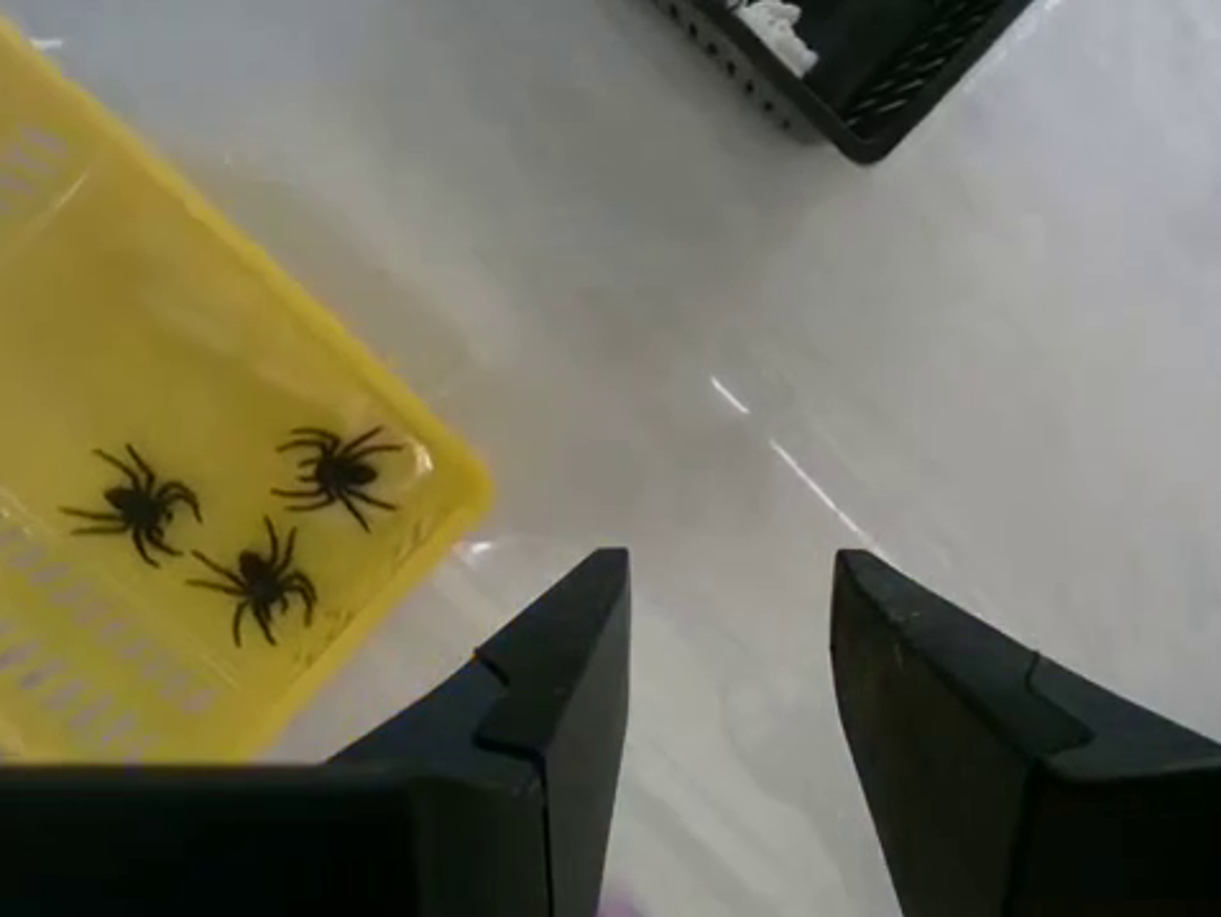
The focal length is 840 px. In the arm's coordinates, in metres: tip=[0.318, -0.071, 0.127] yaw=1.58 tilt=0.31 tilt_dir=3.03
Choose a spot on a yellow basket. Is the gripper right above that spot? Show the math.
Yellow basket: at (88, 330)
Spot straight below the gripper: (688, 496)
Gap right in the image ≈ -0.161 m
Gap up in the image ≈ 0.044 m
Image right, in the arm's axes = (cos(yaw), sin(yaw)) = (cos(1.58), sin(1.58)) = (-0.009, 1.000)
Image up, in the arm's axes = (-sin(yaw), cos(yaw)) = (-1.000, -0.009)
Move = gap right × image right + gap up × image up = -0.161 × (-0.009, 1.000) + 0.044 × (-1.000, -0.009) = (-0.043, -0.161) m
Goal = tip + move = (0.318, -0.071) + (-0.043, -0.161) = (0.275, -0.232) m
Length of the move = √((-0.043)² + (-0.161)²) = 0.167 m
Lined up (within 0.02 m)? 0.167 ≥ 0.02, so no
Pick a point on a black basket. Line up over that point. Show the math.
Black basket: at (897, 47)
Spot straight below the gripper: (688, 496)
Gap right in the image ≈ 0.058 m
Gap up in the image ≈ 0.127 m
Image right, in the arm's axes = (cos(yaw), sin(yaw)) = (cos(1.58), sin(1.58)) = (-0.009, 1.000)
Image up, in the arm's axes = (-sin(yaw), cos(yaw)) = (-1.000, -0.009)
Move = gap right × image right + gap up × image up = 0.058 × (-0.009, 1.000) + 0.127 × (-1.000, -0.009) = (-0.128, 0.057) m
Goal = tip + move = (0.318, -0.071) + (-0.128, 0.057) = (0.190, -0.014) m
Length of the move = √((-0.128)² + 0.057²) = 0.140 m
Lined up before the move (within 0.02 m)? 0.140 ≥ 0.02, so no
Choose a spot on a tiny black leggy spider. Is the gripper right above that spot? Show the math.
Tiny black leggy spider: at (335, 473)
Spot straight below the gripper: (688, 496)
Gap right in the image ≈ -0.097 m
Gap up in the image ≈ 0.007 m
Image right, in the arm's axes = (cos(yaw), sin(yaw)) = (cos(1.58), sin(1.58)) = (-0.009, 1.000)
Image up, in the arm's axes = (-sin(yaw), cos(yaw)) = (-1.000, -0.009)
Move = gap right × image right + gap up × image up = -0.097 × (-0.009, 1.000) + 0.007 × (-1.000, -0.009) = (-0.006, -0.097) m
Goal = tip + move = (0.318, -0.071) + (-0.006, -0.097) = (0.312, -0.168) m
Length of the move = √((-0.006)² + (-0.097)²) = 0.097 m
Lined up (within 0.02 m)? 0.097 ≥ 0.02, so no
